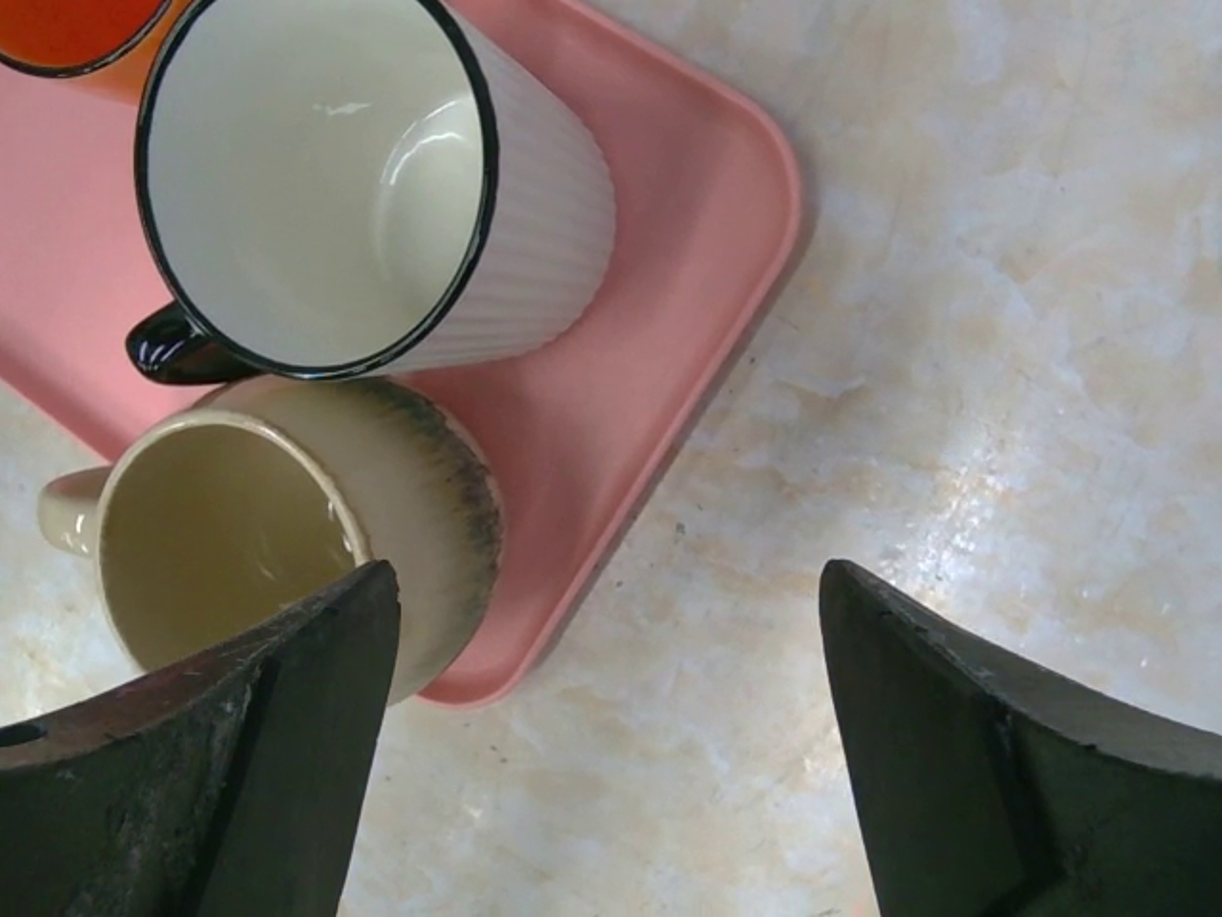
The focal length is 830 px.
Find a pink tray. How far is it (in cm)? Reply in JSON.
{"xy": [25, 276], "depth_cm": 31.9}
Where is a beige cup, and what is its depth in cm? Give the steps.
Pixel: (222, 549)
Edge pixels: (41, 495), (497, 556)
Apparent size = √((497 − 41)² + (556 − 495)²) = 460 px
True size ≈ 13.3 cm
Distance from the camera = focal length × true size / apparent size = 830 × 13.3 / 460 = 24.0 cm
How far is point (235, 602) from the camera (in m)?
0.240
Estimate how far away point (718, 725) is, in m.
0.274
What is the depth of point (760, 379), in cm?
25.3
